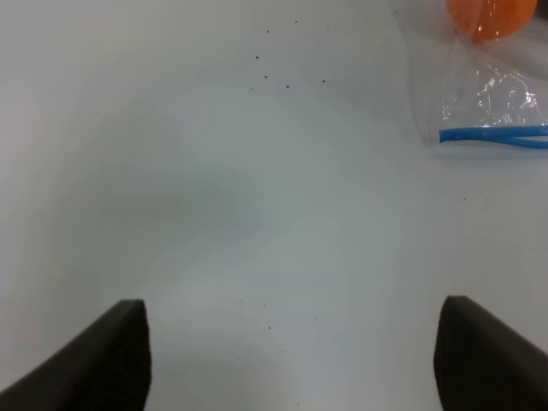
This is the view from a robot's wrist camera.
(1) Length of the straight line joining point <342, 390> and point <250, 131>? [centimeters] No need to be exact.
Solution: 14 centimeters
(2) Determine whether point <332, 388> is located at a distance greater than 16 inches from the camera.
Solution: no
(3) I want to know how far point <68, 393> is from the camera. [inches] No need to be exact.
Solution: 3 inches
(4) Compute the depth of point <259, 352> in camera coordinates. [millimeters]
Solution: 247 millimeters
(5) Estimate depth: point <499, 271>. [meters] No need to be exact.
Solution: 0.26 meters
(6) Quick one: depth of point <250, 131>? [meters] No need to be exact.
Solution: 0.28 meters
